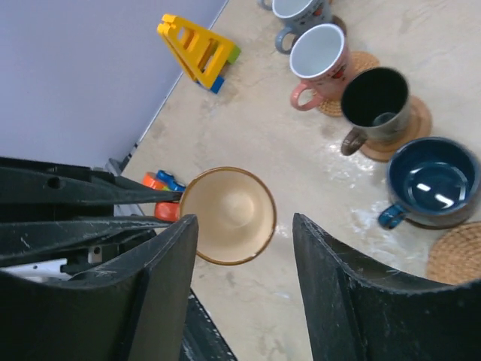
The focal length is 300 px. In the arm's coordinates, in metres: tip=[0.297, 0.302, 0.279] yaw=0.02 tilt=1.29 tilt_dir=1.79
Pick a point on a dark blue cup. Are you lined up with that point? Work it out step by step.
Dark blue cup: at (433, 172)
Where the gripper would land if lowered straight down: (369, 261)
Offset right in the picture ≈ 0.084 m
Offset up in the picture ≈ 0.088 m
Picture right, in the arm's axes = (cos(yaw), sin(yaw)) = (cos(0.02), sin(0.02)) = (1.000, 0.020)
Picture up, in the arm's axes = (-sin(yaw), cos(yaw)) = (-0.020, 1.000)
Move = offset right · picture right + offset up · picture up = 0.084 · (1.000, 0.020) + 0.088 · (-0.020, 1.000) = (0.082, 0.090) m
Goal = tip + move = (0.297, 0.302) + (0.082, 0.090) = (0.379, 0.392) m
Distance to move = √(0.082² + 0.090²) = 0.122 m
Lined up (within 0.02 m)? 0.122 ≥ 0.02, so no
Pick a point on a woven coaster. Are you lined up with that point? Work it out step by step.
Woven coaster: at (455, 255)
Where the gripper would land if lowered straight down: (369, 261)
Offset right in the picture ≈ 0.086 m
Offset up in the picture ≈ 0.000 m
Picture right, in the arm's axes = (cos(yaw), sin(yaw)) = (cos(0.02), sin(0.02)) = (1.000, 0.020)
Picture up, in the arm's axes = (-sin(yaw), cos(yaw)) = (-0.020, 1.000)
Move = offset right · picture right + offset up · picture up = 0.086 · (1.000, 0.020) + 0.000 · (-0.020, 1.000) = (0.086, 0.002) m
Goal = tip + move = (0.297, 0.302) + (0.086, 0.002) = (0.383, 0.304) m
Distance to move = √(0.086² + 0.002²) = 0.086 m
Lined up (within 0.02 m)? 0.086 ≥ 0.02, so no
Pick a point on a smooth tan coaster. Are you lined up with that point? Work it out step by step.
Smooth tan coaster: at (419, 125)
Where the gripper would land if lowered straight down: (369, 261)
Offset right in the picture ≈ 0.082 m
Offset up in the picture ≈ 0.148 m
Picture right, in the arm's axes = (cos(yaw), sin(yaw)) = (cos(0.02), sin(0.02)) = (1.000, 0.020)
Picture up, in the arm's axes = (-sin(yaw), cos(yaw)) = (-0.020, 1.000)
Move = offset right · picture right + offset up · picture up = 0.082 · (1.000, 0.020) + 0.148 · (-0.020, 1.000) = (0.079, 0.150) m
Goal = tip + move = (0.297, 0.302) + (0.079, 0.150) = (0.376, 0.452) m
Distance to move = √(0.079² + 0.150²) = 0.170 m
Lined up (within 0.02 m)? 0.170 ≥ 0.02, so no
